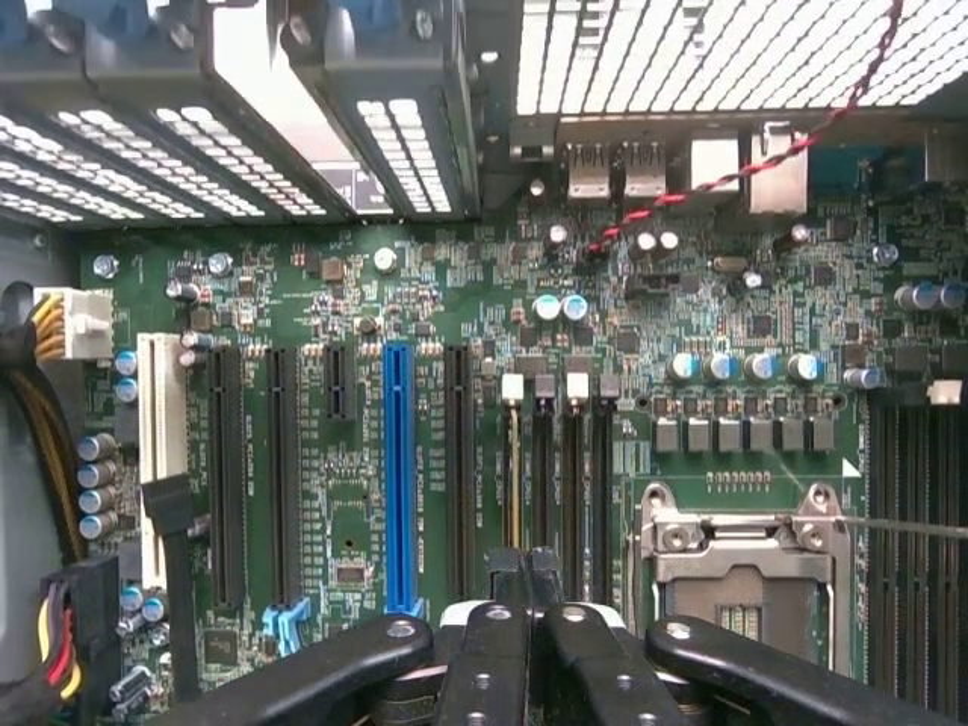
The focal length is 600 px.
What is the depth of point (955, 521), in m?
0.200
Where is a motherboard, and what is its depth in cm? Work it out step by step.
Location: (384, 404)
Endpoints: (86, 467), (868, 424)
Size in pixels = √((868 − 86)² + (467 − 424)²) = 783 px
Physical size ≈ 27.0 cm
Distance from the camera = focal length × physical size / size in pixels = 600 × 27.0 / 783 = 20.7 cm
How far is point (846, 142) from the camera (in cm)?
18.6
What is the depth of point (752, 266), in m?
0.203
